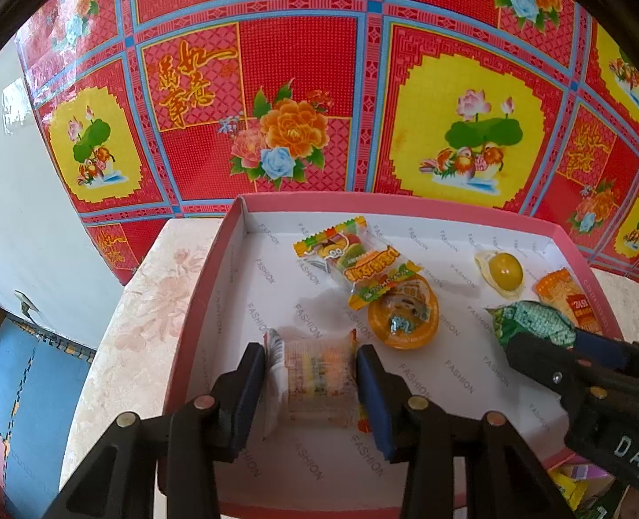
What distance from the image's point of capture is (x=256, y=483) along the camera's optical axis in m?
0.082

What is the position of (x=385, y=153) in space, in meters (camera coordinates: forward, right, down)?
(0.163, 0.043, -0.069)

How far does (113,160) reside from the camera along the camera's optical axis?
161mm

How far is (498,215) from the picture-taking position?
0.179 metres

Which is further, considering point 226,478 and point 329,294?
point 329,294

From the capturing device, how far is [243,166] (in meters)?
0.174

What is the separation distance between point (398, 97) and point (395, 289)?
11.2 cm

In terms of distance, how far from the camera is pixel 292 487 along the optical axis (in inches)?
3.21

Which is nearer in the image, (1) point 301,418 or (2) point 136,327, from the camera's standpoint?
(1) point 301,418

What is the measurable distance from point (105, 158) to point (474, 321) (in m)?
0.294

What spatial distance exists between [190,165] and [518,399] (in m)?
0.260

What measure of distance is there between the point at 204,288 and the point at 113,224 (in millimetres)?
180

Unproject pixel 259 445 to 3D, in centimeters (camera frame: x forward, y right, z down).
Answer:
(9.4, -2.6, 8.0)

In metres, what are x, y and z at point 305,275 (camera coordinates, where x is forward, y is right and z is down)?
(0.161, -0.008, 0.009)

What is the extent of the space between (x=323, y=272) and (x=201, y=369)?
0.090 metres

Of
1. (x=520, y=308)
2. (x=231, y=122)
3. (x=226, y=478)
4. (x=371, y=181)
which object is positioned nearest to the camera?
(x=226, y=478)

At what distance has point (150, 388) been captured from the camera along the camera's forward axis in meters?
0.105

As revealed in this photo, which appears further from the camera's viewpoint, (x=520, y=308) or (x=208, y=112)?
(x=208, y=112)

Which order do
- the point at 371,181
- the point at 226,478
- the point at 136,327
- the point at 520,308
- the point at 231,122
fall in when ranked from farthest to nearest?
the point at 371,181 → the point at 231,122 → the point at 136,327 → the point at 520,308 → the point at 226,478

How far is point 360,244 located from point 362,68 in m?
0.104

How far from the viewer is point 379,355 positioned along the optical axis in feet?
0.416

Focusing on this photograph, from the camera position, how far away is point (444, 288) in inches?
6.23

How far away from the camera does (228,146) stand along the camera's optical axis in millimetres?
162
